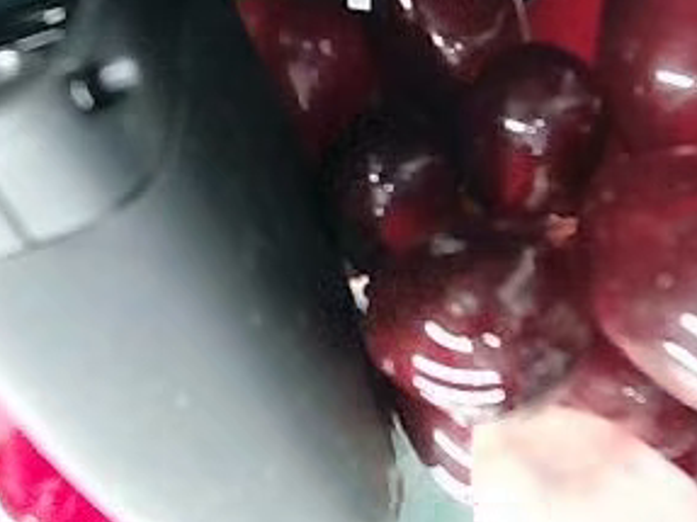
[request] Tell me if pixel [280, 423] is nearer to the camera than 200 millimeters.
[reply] Yes.
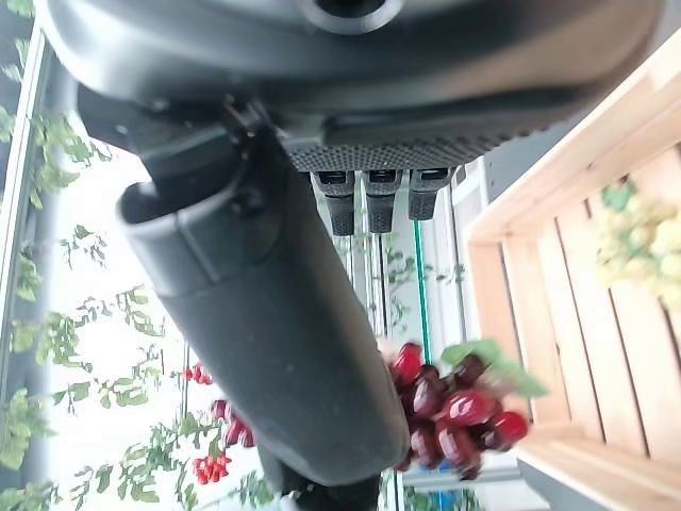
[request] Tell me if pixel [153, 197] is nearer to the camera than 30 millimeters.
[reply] No.
